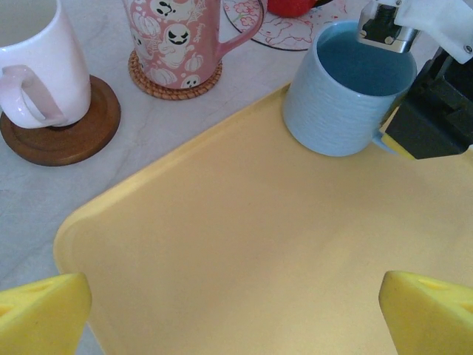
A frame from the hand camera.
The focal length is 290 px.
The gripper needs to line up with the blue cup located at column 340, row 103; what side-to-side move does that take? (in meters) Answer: 0.08 m to the right or so.
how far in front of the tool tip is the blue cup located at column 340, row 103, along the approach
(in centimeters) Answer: Something like 16 cm.
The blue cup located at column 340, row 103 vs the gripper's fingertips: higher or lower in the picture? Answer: The blue cup located at column 340, row 103 is higher in the picture.
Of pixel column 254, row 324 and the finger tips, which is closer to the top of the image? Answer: The finger tips are nearer the top of the image than pixel column 254, row 324.
